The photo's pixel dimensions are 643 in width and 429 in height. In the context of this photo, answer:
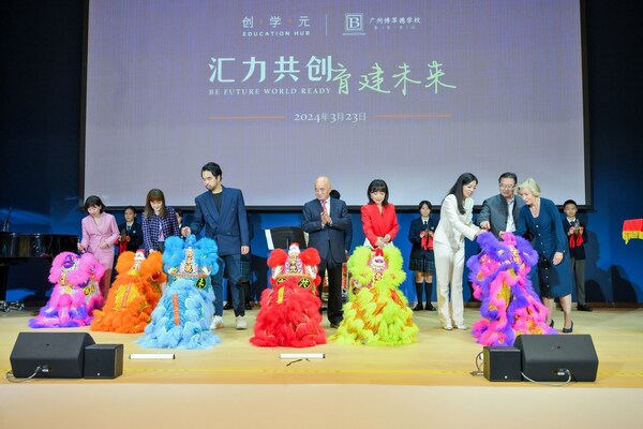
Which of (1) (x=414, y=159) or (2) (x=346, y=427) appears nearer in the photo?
(2) (x=346, y=427)

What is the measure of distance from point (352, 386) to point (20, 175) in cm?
735

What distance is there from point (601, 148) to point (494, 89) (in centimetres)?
192

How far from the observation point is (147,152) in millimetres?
7797

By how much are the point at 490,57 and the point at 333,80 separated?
220cm

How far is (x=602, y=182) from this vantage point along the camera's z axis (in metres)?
7.97

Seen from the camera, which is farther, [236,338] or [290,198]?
[290,198]

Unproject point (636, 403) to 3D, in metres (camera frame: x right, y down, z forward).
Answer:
(1.63, 0.98, 2.81)

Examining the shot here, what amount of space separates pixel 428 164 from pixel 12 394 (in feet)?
19.4

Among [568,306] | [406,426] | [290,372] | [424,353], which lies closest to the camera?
[406,426]

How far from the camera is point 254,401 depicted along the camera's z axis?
2.87 meters

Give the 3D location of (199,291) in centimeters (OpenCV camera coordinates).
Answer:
(-107, 67, 475)

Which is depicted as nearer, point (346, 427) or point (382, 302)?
point (346, 427)

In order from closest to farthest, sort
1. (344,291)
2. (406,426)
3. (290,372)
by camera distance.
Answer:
(406,426)
(290,372)
(344,291)

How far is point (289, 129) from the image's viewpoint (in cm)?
765

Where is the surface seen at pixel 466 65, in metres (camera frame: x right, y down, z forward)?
(2.03, -2.07, 7.57)

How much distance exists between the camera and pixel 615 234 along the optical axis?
26.0ft

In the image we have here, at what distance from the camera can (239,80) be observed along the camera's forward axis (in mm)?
7633

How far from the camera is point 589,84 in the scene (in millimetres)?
7965

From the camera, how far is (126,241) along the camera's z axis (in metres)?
7.53

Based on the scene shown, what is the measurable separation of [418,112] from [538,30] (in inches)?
79.0

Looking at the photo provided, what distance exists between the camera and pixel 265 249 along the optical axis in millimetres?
8039

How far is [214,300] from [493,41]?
520 centimetres
